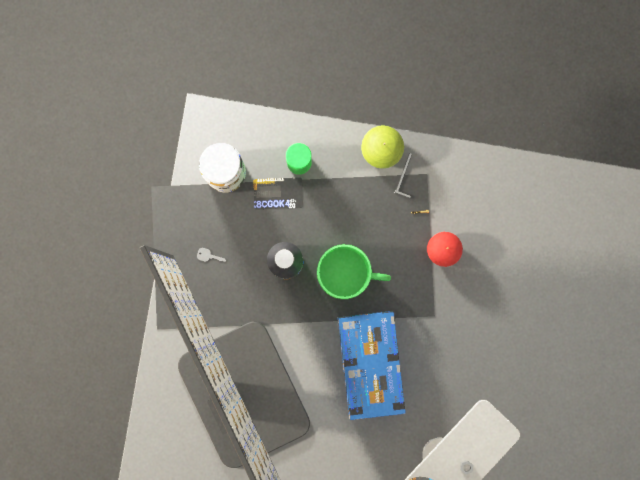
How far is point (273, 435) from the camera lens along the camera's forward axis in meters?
1.92

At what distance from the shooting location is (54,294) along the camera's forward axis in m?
2.70

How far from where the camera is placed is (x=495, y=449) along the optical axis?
1755mm

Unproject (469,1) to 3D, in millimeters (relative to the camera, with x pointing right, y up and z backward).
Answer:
(374, 596, -2753)

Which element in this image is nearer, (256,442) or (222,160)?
(256,442)

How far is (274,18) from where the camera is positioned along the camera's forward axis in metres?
2.75

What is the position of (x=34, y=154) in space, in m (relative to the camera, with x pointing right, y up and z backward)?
(-0.705, 0.211, -2.720)

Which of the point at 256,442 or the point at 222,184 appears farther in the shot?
the point at 222,184

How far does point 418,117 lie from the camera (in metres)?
2.73

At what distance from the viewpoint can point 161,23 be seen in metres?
2.74

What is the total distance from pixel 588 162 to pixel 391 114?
843mm

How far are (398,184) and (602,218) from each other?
368 millimetres

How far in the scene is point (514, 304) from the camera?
1950 millimetres

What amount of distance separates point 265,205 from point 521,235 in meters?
0.46

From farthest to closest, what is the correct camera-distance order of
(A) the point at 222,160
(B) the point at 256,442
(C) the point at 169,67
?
(C) the point at 169,67
(A) the point at 222,160
(B) the point at 256,442

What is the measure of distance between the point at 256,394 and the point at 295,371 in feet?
0.26

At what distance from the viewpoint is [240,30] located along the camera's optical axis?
274.3cm
